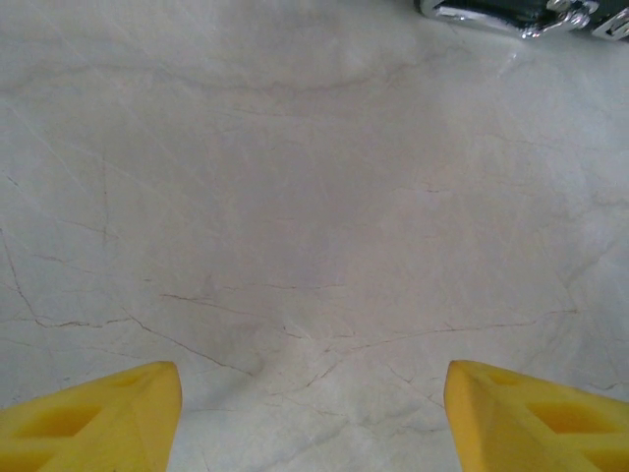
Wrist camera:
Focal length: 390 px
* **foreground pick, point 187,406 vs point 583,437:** point 583,437
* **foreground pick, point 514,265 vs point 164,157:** point 164,157
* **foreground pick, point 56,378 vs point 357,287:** point 56,378
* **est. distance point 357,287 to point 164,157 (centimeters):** 11.5
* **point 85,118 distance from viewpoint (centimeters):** 17.4
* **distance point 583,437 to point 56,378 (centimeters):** 17.6
